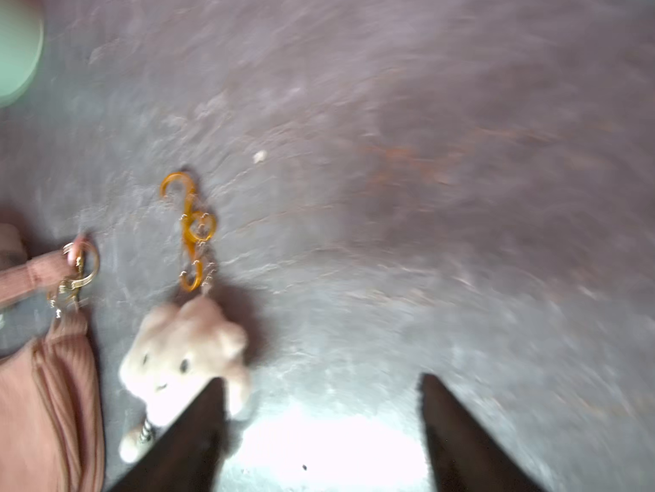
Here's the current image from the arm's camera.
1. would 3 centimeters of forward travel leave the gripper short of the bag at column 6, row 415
Yes.
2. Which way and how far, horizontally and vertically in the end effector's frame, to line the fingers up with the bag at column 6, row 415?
Move 10.2 inches left and 5.8 inches down.
